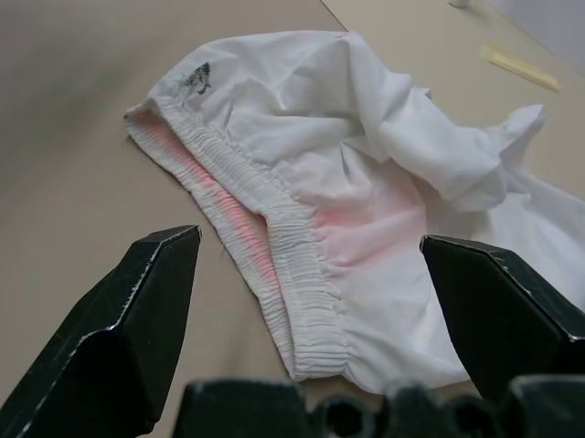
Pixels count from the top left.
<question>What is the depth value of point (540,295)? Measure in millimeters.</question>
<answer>62 millimeters.</answer>
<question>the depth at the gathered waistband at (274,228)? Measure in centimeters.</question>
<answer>Estimated at 22.8 centimeters.</answer>
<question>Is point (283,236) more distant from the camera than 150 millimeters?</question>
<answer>yes</answer>
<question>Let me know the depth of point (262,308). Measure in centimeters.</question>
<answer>The camera is 19.5 centimeters from point (262,308).</answer>
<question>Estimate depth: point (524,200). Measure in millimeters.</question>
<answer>Somewhere near 305 millimeters.</answer>
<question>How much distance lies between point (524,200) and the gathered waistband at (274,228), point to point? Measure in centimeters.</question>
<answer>Straight line: 22.4 centimeters.</answer>
